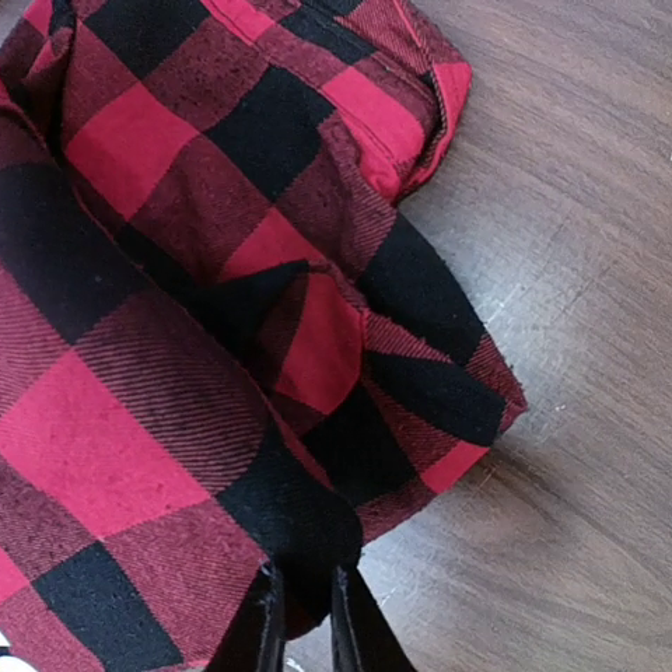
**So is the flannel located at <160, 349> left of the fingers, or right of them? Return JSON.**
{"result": "left"}

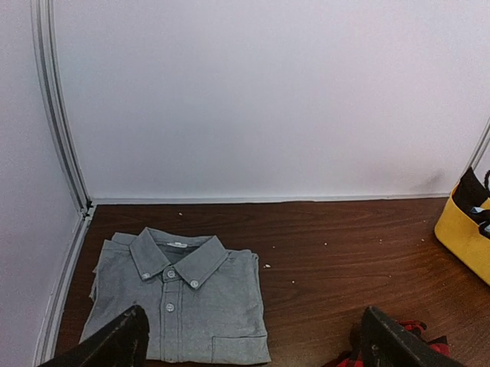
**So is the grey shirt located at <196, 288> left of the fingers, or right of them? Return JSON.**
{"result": "left"}

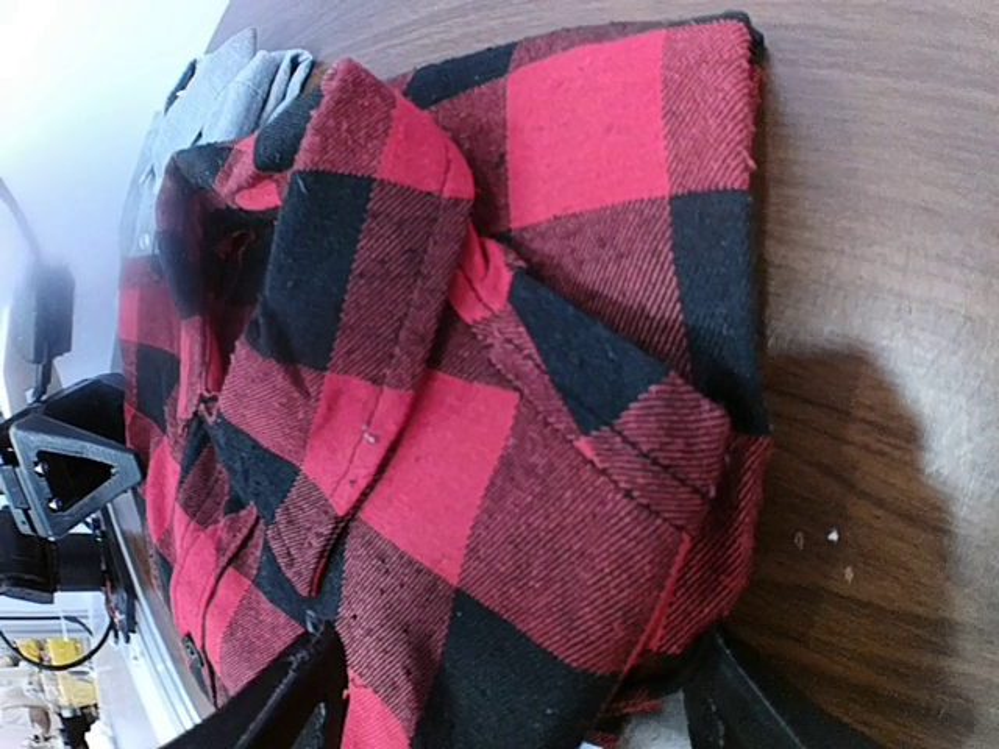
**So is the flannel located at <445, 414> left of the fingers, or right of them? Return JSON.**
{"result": "left"}

